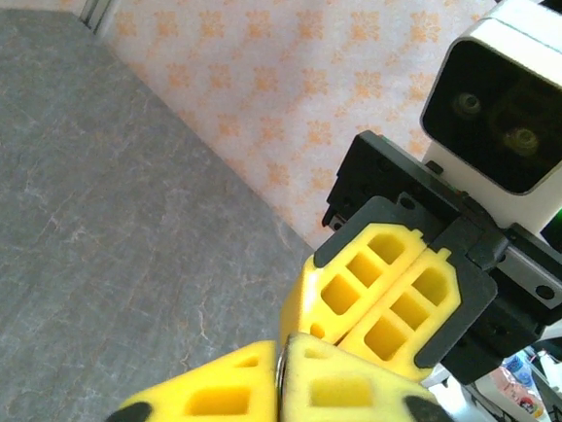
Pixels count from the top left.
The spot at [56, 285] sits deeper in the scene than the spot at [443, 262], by 26.5 centimeters.
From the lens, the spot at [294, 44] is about 68.1 centimeters away.
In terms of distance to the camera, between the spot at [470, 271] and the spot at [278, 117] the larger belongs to the spot at [278, 117].
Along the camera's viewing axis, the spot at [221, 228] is 62.0 centimeters out.
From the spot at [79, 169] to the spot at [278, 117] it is 37.7 centimeters.
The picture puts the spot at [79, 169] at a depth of 50.3 centimeters.
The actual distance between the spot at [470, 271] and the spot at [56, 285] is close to 40.1 centimeters.
